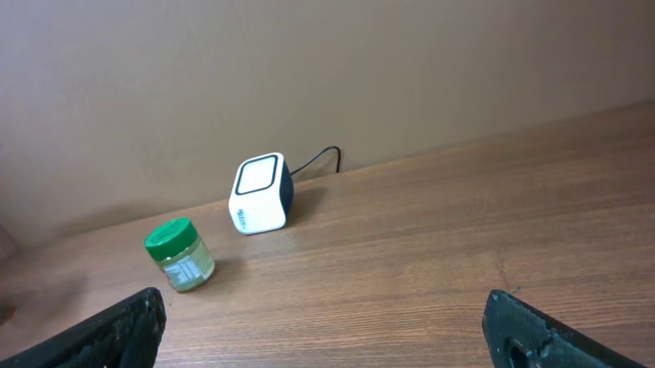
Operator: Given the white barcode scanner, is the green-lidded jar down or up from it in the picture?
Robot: down
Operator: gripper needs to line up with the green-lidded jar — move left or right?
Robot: left
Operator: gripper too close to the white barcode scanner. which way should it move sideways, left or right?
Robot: right
